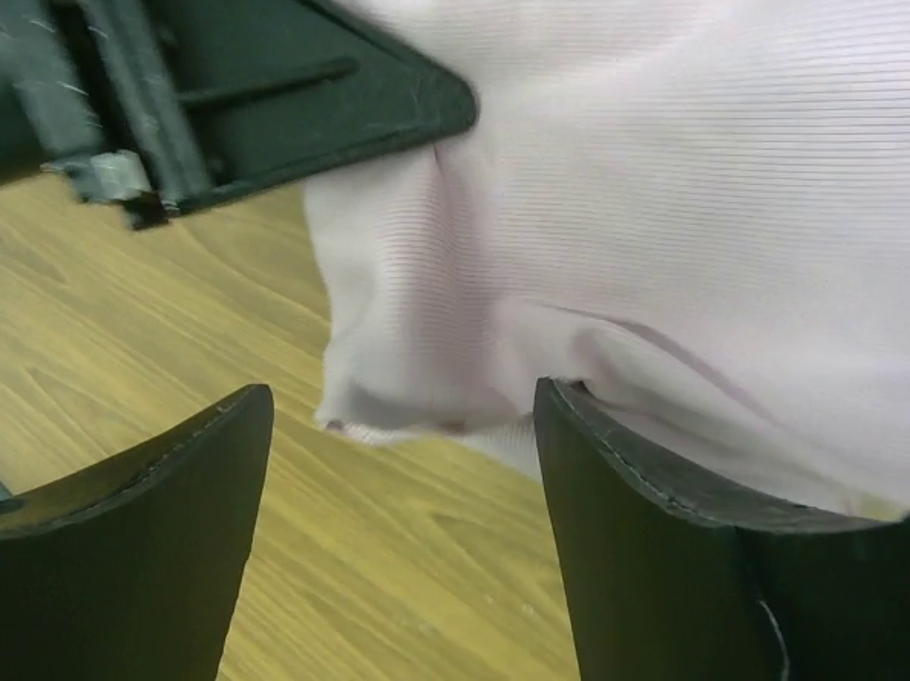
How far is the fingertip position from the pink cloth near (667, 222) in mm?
82

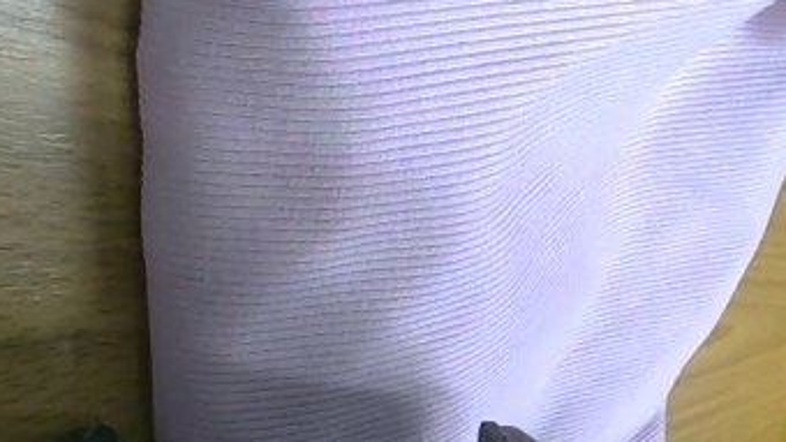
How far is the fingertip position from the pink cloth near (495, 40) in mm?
69

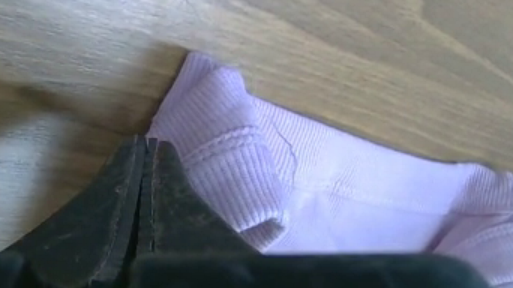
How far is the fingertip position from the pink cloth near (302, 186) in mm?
90

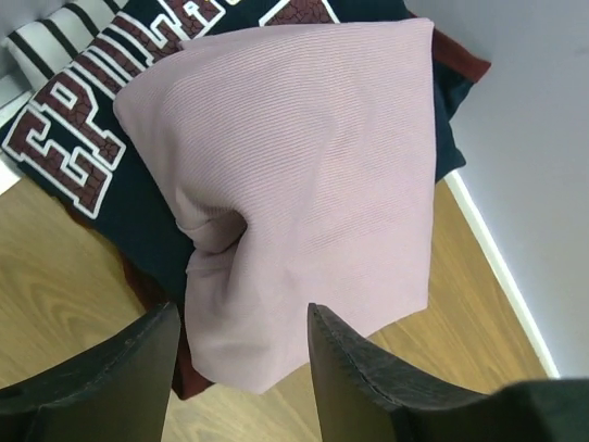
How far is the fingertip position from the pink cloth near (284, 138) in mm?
89

